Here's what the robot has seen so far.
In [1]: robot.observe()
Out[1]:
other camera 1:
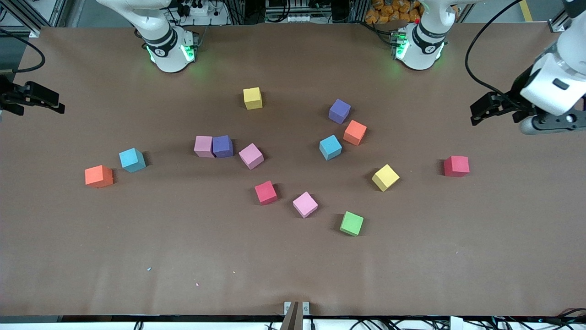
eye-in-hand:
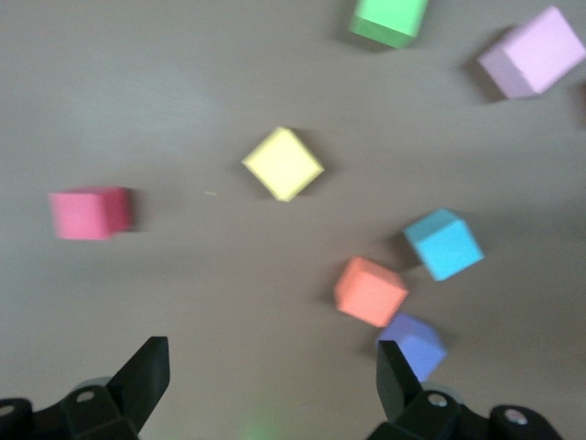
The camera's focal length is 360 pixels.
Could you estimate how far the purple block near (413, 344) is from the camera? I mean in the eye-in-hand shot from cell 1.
The camera is 46.8cm from the purple block near (413, 344).
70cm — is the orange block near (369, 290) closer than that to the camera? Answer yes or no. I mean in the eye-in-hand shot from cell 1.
yes
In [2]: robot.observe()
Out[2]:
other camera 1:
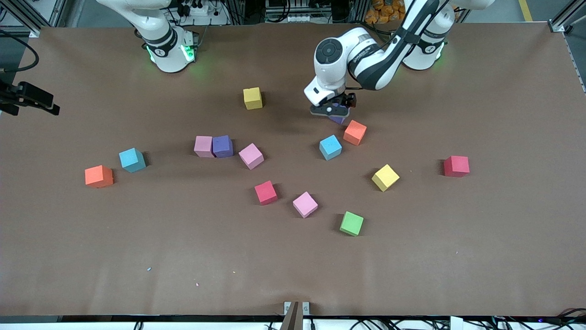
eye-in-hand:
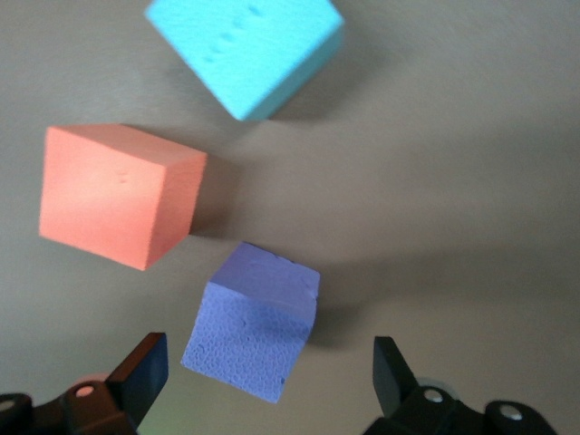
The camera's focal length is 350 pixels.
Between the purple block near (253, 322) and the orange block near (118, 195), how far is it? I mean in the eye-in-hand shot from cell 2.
That's roughly 9.3cm.
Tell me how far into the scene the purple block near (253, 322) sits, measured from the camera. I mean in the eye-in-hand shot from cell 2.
18.5cm from the camera.
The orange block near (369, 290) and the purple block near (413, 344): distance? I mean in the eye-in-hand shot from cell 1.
I get 9.9cm.
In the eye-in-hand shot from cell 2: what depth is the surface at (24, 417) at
I'd say 9.7cm.
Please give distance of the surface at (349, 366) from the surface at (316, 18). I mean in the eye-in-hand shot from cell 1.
~48.8cm
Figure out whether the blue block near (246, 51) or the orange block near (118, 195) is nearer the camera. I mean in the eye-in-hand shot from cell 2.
Looks like the blue block.
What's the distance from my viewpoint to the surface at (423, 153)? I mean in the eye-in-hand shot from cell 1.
I'd say 45.9cm.
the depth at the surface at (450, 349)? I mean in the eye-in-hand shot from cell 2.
Roughly 23.7cm.
